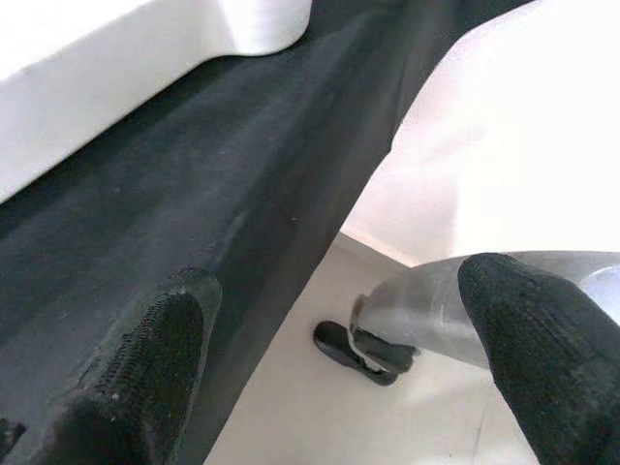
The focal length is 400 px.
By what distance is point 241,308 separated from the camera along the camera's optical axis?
145 millimetres

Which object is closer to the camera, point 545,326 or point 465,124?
point 545,326

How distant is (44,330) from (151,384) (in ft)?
0.283

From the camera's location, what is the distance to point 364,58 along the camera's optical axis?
7.91 inches

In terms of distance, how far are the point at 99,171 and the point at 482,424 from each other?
88.1 centimetres

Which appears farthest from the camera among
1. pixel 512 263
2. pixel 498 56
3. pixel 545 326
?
pixel 498 56

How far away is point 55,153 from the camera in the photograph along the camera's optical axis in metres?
0.150

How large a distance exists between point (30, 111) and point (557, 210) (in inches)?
24.84

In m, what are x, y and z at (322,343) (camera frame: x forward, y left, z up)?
(0.820, -0.018, -0.232)

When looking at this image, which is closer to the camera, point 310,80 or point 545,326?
point 545,326

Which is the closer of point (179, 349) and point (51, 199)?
point (179, 349)

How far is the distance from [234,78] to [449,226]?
0.599m

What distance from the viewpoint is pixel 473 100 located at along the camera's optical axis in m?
0.481

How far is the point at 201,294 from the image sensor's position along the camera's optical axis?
0.090 metres

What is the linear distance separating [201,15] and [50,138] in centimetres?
8.0

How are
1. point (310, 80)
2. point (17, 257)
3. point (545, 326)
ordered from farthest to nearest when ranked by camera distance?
point (310, 80) → point (17, 257) → point (545, 326)

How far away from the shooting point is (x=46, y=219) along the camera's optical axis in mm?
144

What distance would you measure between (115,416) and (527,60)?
490 mm

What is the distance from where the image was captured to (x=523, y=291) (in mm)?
78

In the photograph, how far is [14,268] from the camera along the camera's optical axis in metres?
0.136

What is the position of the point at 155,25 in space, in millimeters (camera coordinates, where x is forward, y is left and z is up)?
(152, 62, 82)

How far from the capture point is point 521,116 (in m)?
0.471

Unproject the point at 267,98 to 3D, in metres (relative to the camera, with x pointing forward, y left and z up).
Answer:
(0.176, 0.021, 0.061)
